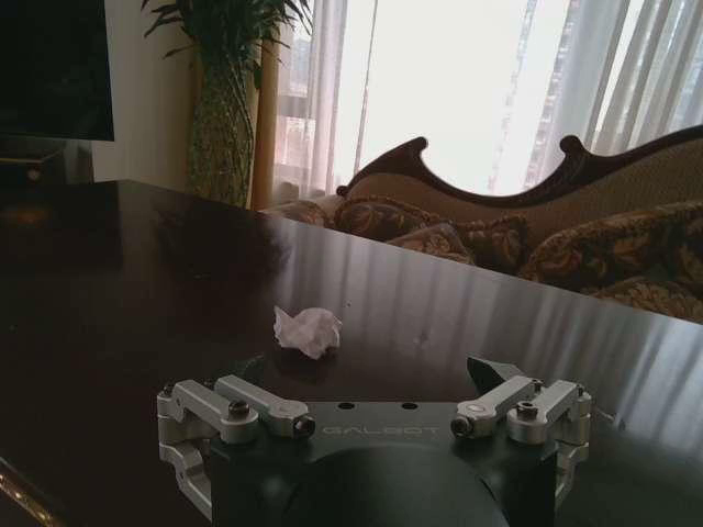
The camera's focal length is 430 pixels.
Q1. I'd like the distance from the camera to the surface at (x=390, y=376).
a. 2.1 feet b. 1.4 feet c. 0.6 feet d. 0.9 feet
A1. d. 0.9 feet

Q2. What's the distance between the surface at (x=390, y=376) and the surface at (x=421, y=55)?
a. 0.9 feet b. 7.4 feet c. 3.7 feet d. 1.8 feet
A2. b. 7.4 feet

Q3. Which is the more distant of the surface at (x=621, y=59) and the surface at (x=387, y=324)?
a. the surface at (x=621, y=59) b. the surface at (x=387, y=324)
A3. a. the surface at (x=621, y=59)

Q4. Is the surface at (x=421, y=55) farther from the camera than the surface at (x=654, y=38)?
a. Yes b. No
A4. a. Yes

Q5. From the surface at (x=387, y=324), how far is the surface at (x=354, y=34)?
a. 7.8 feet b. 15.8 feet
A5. a. 7.8 feet

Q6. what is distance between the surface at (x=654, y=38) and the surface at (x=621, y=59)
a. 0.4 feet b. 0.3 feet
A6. a. 0.4 feet

